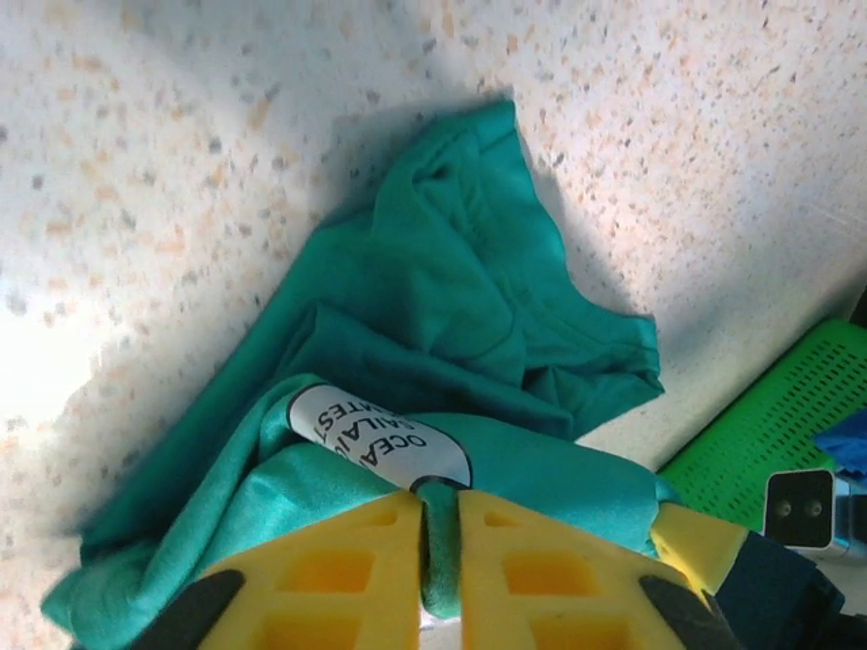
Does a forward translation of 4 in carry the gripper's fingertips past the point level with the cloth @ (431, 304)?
Yes
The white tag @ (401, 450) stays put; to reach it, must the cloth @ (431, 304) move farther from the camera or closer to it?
closer
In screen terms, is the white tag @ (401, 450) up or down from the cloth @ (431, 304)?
down
